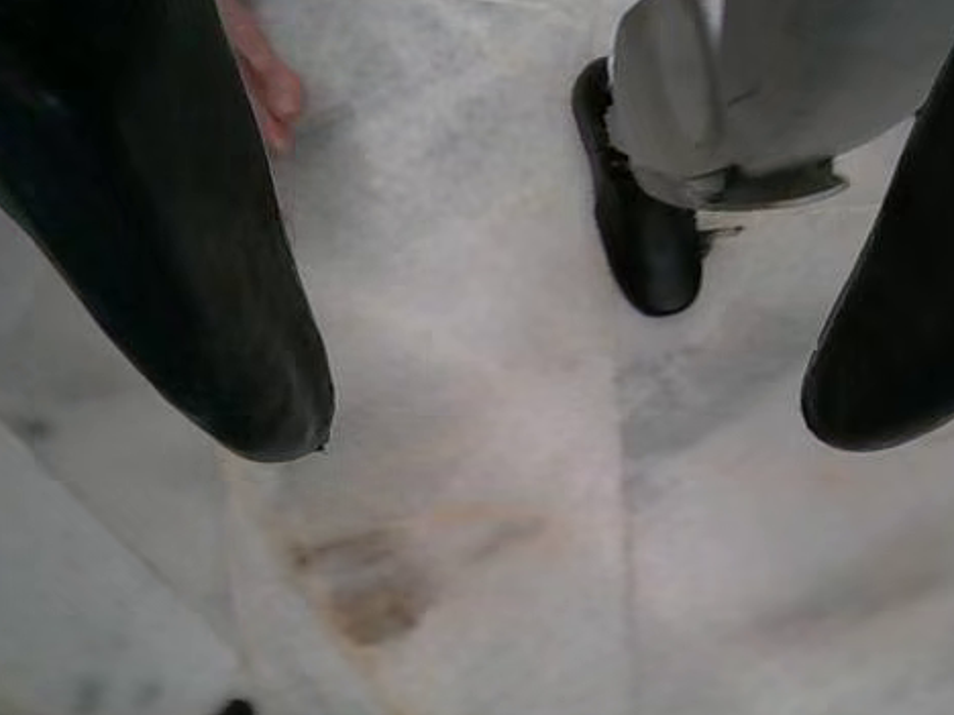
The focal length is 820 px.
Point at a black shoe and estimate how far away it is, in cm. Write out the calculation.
Pixel: (637, 227)
Endpoints: (571, 106), (689, 305)
Span in pixels = sqrt((689 - 571)^2 + (305 - 106)^2) = 231 px
True span ≈ 16.4 cm
Distance from the camera = focal length * true span / span in pixels = 820 * 16.4 / 231 = 58.2 cm
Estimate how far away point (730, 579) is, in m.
0.636
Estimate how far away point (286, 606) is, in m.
0.636
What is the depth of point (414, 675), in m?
0.643
